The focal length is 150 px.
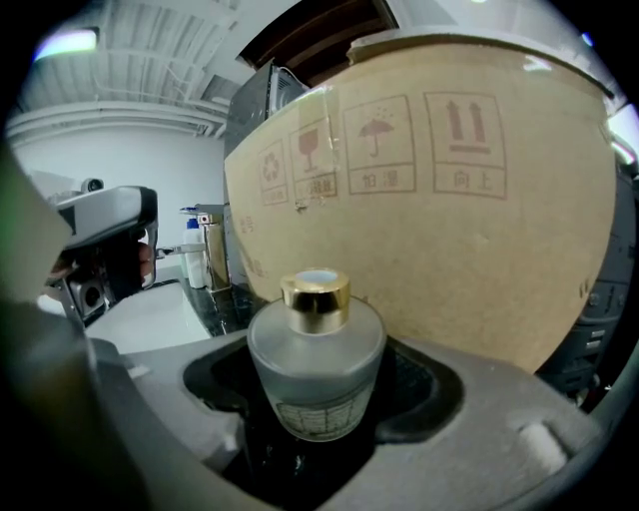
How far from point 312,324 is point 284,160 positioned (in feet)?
0.51

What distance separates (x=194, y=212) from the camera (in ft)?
1.01

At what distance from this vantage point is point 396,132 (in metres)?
0.08

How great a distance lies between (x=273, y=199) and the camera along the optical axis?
171 millimetres

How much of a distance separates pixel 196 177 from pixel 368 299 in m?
2.73

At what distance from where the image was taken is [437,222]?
0.275ft

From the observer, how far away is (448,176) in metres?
0.07

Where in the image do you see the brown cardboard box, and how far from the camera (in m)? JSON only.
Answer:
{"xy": [450, 220], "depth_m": 0.079}

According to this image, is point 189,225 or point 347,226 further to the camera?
point 189,225

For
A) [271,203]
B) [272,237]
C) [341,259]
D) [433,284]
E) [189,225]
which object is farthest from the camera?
[189,225]

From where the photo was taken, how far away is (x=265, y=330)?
0.234 feet

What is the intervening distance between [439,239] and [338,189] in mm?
85

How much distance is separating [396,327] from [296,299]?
0.372ft

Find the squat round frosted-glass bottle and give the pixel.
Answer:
[315, 348]

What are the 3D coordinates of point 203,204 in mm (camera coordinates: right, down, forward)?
(-1772, -741, 1860)

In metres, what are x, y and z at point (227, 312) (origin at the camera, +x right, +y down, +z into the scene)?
(-0.159, 0.101, 0.221)

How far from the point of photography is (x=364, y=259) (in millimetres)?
125

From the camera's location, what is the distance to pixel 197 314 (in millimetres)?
210

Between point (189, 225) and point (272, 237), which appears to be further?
point (189, 225)
